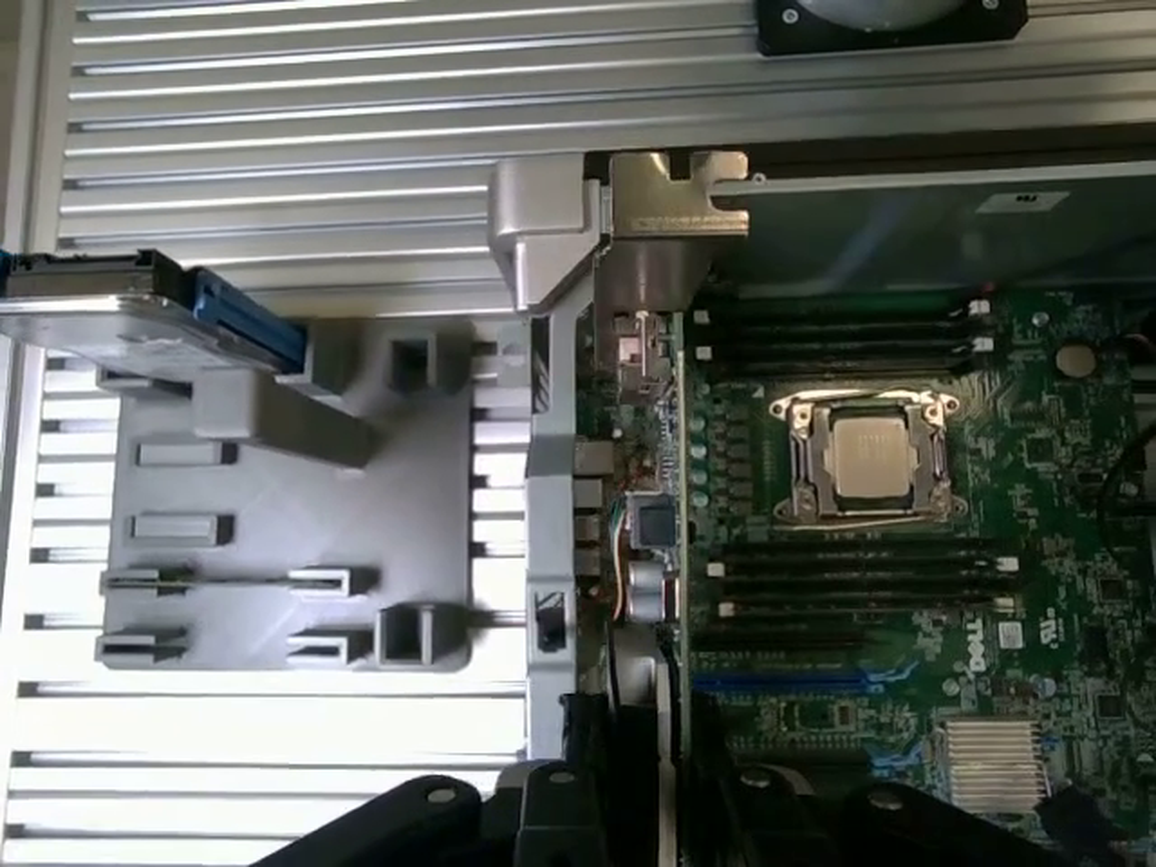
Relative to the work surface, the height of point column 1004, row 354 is 19 mm.
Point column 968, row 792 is 18 mm above the work surface.
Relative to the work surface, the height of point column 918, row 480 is 24 mm.
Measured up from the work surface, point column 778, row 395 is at 20 mm.
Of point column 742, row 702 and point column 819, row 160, point column 742, row 702 is lower.
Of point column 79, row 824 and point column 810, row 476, point column 79, row 824 is lower.
